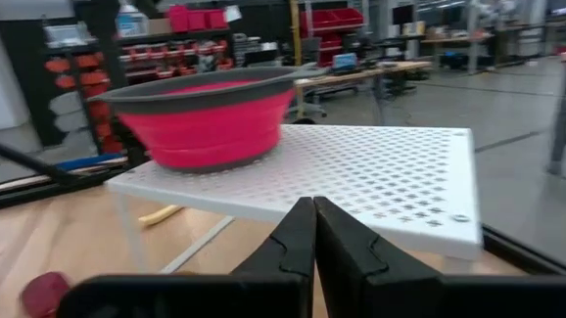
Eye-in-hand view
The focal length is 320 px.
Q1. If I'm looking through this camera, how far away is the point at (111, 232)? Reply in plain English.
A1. Looking through the camera, the point at (111, 232) is about 0.49 m away.

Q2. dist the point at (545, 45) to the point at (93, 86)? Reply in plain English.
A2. The distance from the point at (545, 45) to the point at (93, 86) is 6.36 m.

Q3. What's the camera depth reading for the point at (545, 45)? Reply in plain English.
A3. From where the picture was taken, the point at (545, 45) is about 5.01 m away.

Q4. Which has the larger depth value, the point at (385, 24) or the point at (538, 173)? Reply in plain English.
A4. In terms of distance to the camera, between the point at (385, 24) and the point at (538, 173) the larger belongs to the point at (385, 24).

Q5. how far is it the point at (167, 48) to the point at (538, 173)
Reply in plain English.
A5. The distance separating the point at (167, 48) and the point at (538, 173) is roughly 2.80 m.

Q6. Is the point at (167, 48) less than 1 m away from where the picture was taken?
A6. No

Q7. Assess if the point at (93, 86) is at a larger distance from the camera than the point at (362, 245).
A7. Yes

